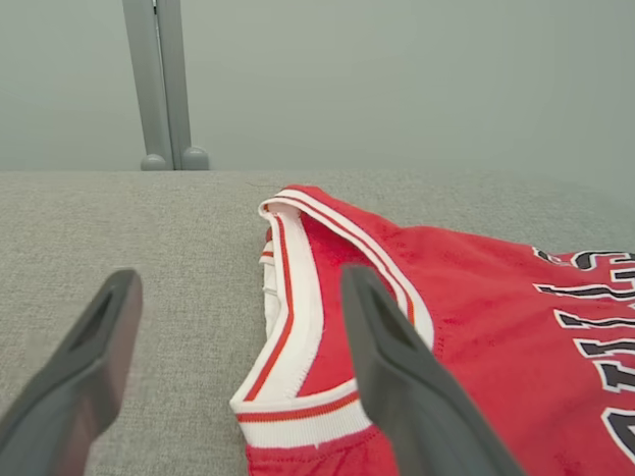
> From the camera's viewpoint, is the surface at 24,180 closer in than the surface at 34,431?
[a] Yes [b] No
b
